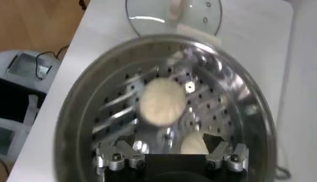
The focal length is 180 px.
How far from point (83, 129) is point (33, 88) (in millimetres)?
811

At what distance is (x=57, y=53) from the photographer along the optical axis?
3.979ft

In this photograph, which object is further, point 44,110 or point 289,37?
point 289,37

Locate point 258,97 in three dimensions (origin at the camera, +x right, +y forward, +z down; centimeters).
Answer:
(14.5, 25.6, 0.9)

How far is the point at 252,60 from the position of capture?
52.4 cm

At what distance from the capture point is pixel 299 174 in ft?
1.429

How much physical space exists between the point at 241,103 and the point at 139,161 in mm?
214

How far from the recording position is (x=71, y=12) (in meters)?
1.285

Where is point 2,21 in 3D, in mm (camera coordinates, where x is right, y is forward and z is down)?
(-1051, 1228, -469)

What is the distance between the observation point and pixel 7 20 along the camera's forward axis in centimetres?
123.3

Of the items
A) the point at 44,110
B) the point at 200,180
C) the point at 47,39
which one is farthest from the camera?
the point at 47,39

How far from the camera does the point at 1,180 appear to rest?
1.039 meters

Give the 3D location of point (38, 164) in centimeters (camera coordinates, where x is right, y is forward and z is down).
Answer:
(-27.6, 40.7, 17.0)

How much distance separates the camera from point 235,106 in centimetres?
31.6

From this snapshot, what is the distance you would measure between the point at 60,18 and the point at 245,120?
1.400 m

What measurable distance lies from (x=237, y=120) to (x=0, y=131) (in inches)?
42.54

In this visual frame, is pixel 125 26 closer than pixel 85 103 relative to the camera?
No

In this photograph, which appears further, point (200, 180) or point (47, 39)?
point (47, 39)

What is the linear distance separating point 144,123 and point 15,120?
847mm

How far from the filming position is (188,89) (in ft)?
1.075

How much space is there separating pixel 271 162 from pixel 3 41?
157.8 centimetres

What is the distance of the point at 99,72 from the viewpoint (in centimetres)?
26.7

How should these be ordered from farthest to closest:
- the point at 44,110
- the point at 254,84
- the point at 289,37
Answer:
the point at 289,37
the point at 44,110
the point at 254,84
